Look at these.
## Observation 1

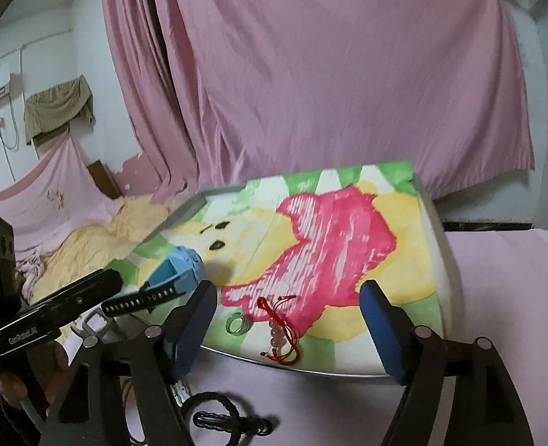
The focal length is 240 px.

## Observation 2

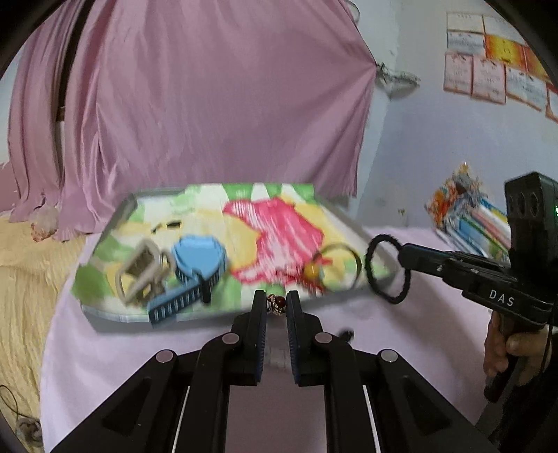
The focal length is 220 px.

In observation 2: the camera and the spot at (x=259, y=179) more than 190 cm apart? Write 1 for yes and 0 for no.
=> 0
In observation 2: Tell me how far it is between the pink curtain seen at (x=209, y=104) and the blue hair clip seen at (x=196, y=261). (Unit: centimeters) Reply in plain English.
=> Around 85.3 cm, point to point.
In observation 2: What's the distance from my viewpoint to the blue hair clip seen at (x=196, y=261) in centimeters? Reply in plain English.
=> Depth: 19.6 cm.
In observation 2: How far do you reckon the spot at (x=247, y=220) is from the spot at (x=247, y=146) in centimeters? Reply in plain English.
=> 71.4 cm
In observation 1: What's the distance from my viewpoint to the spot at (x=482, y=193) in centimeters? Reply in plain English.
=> Its depth is about 77.6 cm.
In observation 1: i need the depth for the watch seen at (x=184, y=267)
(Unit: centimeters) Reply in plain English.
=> About 21.5 cm from the camera.
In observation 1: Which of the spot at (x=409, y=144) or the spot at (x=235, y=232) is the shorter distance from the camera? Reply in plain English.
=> I'd say the spot at (x=235, y=232).
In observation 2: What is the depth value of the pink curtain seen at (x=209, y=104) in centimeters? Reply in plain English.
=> The pink curtain seen at (x=209, y=104) sits about 75.3 cm away.
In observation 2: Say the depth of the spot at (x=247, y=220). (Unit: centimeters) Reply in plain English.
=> Close to 33.5 cm.
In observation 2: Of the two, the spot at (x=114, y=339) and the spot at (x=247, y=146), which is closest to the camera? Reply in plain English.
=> That's the spot at (x=114, y=339).
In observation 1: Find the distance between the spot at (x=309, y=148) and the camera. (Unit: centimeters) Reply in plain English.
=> Somewhere near 90.0 cm.
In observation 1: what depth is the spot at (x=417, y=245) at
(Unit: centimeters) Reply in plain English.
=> Its depth is about 19.3 cm.
